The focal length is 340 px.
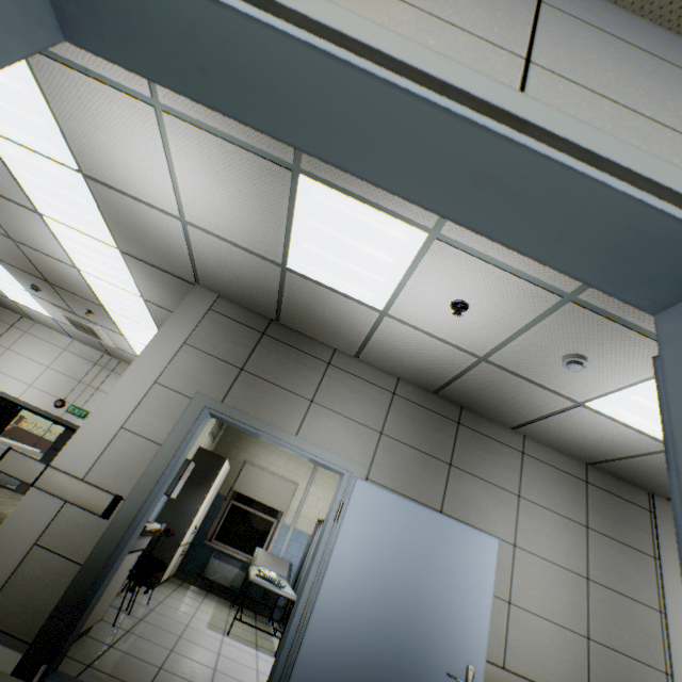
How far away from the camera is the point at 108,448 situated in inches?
119

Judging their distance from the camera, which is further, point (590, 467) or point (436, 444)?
point (590, 467)

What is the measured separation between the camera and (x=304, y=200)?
242 centimetres

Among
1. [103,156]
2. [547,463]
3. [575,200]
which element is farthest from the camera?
[547,463]

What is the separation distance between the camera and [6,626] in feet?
7.82

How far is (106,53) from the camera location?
29.5 inches

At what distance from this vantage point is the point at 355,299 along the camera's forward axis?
313cm

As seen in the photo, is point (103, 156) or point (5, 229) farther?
point (5, 229)

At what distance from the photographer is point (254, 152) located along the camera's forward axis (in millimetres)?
2273

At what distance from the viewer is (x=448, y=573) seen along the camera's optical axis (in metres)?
2.99

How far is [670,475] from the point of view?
703 mm

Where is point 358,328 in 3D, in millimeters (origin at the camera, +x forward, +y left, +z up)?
(3467, -179, 125)

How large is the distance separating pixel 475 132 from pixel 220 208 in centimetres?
260

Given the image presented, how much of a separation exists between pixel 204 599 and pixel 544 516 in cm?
576

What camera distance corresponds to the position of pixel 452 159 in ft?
2.19

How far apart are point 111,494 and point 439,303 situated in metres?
3.12

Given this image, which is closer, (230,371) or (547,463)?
(230,371)

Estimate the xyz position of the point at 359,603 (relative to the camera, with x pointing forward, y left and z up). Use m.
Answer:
(2.79, -0.15, -2.15)

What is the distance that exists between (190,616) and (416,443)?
13.9 feet

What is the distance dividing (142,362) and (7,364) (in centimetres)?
694

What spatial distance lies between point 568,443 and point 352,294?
2.98m

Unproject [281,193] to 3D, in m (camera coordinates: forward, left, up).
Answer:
(2.44, 0.42, 1.06)

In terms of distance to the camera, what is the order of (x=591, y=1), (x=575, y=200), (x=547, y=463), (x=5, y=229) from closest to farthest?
(x=575, y=200) < (x=591, y=1) < (x=547, y=463) < (x=5, y=229)
